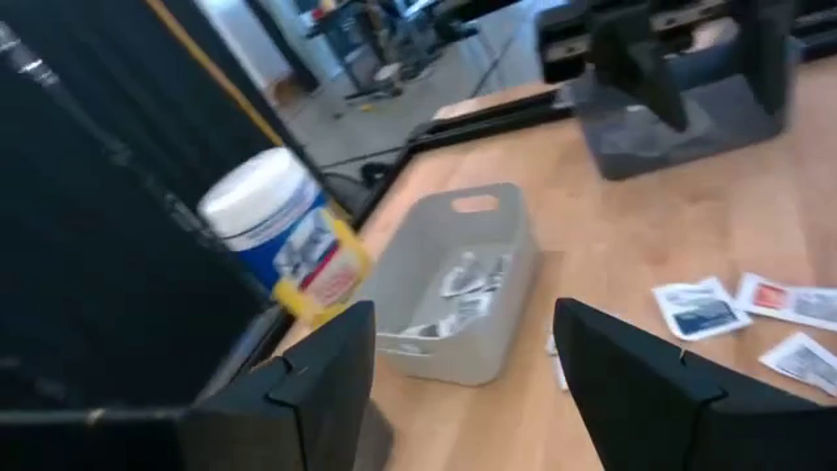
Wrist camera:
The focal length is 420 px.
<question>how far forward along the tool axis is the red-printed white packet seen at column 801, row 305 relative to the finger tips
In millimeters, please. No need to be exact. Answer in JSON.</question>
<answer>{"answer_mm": 160}</answer>
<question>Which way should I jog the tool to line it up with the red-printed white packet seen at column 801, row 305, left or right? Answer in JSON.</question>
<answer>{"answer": "right"}</answer>
